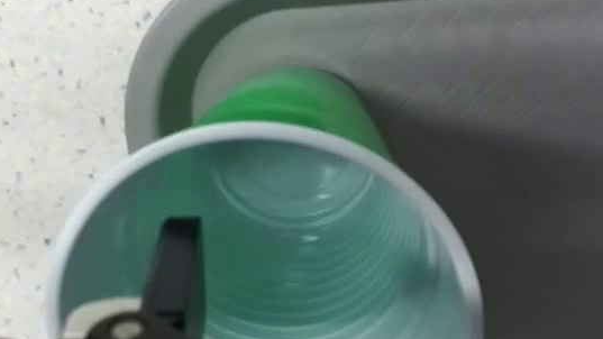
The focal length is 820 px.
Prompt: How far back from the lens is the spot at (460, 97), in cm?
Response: around 27.9 cm

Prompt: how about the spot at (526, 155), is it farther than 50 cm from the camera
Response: no

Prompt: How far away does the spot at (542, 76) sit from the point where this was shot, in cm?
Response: around 27.5 cm

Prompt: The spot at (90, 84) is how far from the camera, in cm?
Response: around 28.7 cm

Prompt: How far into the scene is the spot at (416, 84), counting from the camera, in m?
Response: around 0.278 m

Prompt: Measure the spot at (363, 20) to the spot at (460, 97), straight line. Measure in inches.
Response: around 1.7 in

